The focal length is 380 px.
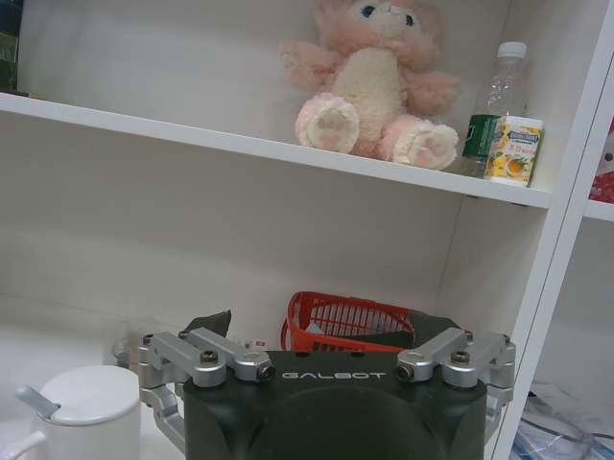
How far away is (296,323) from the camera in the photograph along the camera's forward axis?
23.71 inches

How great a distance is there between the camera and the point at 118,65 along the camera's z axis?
2.021 feet

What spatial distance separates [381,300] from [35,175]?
0.646m

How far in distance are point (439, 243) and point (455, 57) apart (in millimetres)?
304

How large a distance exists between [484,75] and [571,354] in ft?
1.700

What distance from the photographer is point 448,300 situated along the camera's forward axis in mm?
612

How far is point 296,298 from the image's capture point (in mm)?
618

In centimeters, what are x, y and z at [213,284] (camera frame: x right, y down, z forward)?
(-15.9, 9.2, 67.1)

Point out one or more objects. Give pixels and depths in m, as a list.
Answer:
- cup (91, 412): 0.310 m

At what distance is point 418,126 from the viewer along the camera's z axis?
42.7cm

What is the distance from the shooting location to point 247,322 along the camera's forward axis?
68.0 cm

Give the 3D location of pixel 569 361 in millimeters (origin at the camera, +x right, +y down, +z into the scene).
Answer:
(486, 235, 678)

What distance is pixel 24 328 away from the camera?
593 millimetres

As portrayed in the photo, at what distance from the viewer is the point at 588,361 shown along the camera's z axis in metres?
0.677

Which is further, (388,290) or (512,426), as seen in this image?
(388,290)

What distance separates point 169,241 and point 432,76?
49.5cm

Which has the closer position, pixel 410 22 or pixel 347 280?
pixel 410 22

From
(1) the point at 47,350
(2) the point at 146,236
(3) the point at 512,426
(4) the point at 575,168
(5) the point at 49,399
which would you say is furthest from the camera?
(2) the point at 146,236
